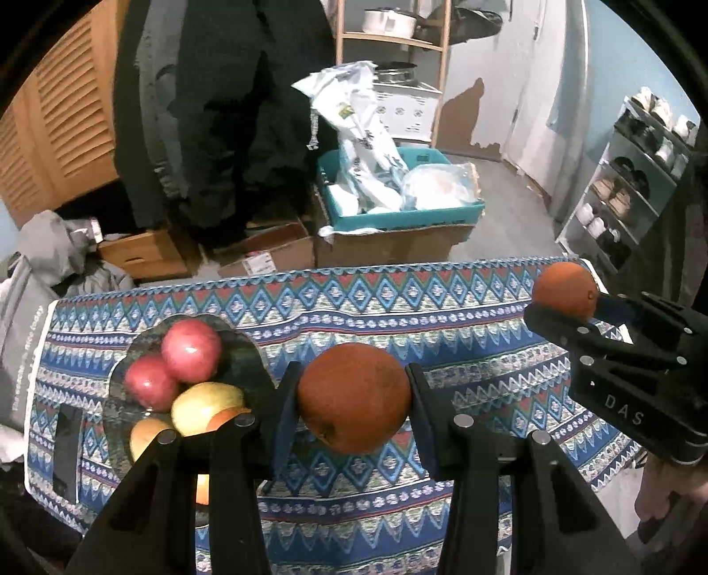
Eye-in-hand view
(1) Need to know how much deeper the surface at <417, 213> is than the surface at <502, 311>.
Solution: Approx. 14.8 centimeters
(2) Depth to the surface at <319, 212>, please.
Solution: Approx. 59.9 centimeters
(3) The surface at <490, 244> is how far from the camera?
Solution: Approx. 103.5 centimeters
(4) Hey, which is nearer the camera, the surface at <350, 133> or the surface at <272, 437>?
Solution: The surface at <272, 437>
